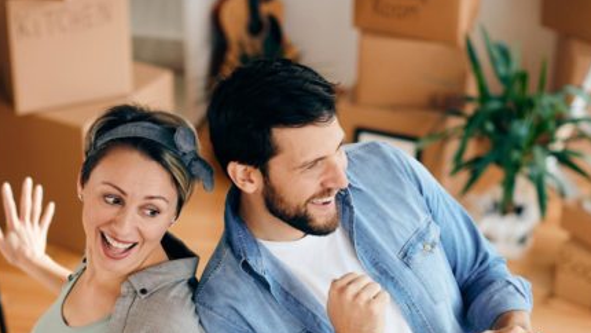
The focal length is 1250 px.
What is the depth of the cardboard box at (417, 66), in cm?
414.8
